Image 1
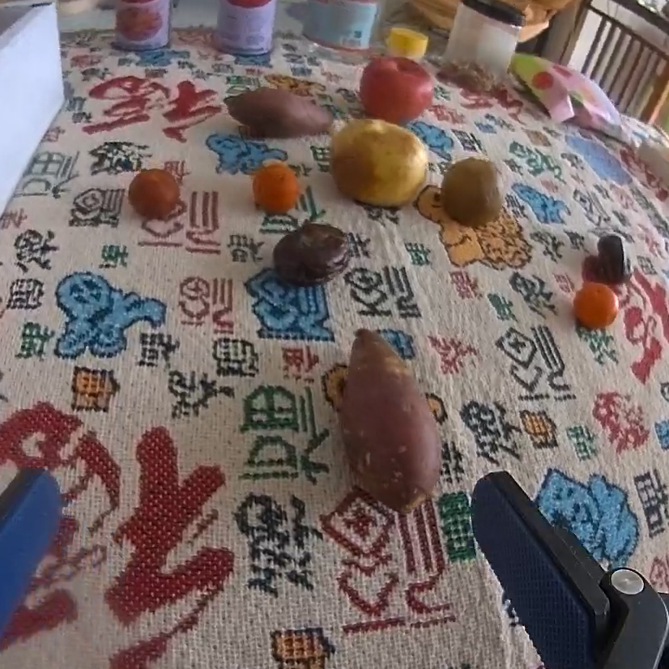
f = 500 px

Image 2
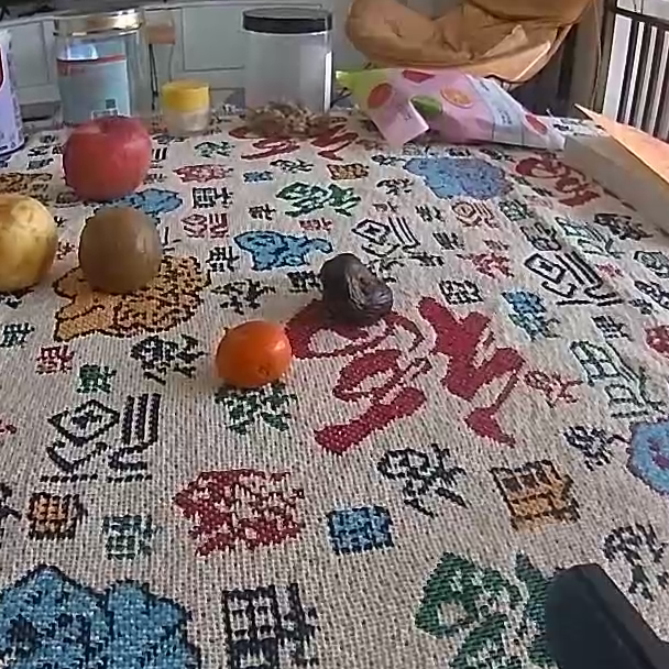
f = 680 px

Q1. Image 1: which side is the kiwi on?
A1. right

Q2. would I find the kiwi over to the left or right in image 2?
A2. left

